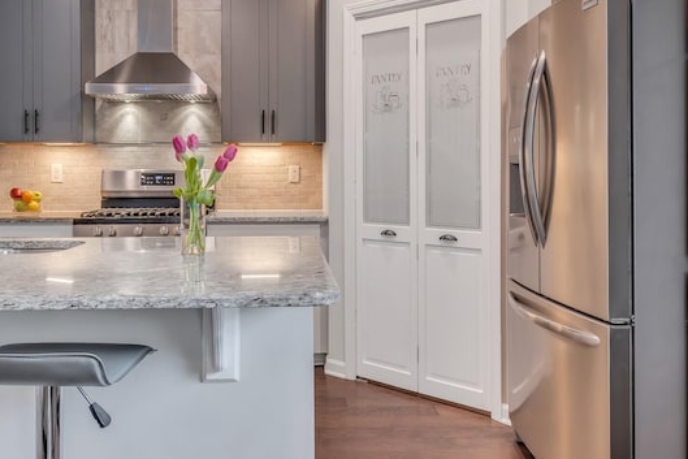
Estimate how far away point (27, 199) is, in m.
4.051
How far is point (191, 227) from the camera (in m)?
1.851
